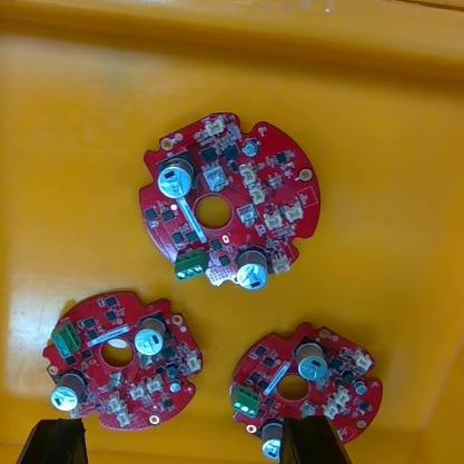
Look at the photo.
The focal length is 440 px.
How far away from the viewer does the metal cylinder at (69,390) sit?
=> It's roughly 10.2 inches from the lens.
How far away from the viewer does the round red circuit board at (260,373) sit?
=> It's roughly 10.6 inches from the lens.
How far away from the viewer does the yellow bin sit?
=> It's roughly 8.0 inches from the lens.
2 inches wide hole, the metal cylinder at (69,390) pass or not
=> yes
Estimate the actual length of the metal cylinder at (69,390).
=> I'd put the metal cylinder at (69,390) at 1.0 inches.
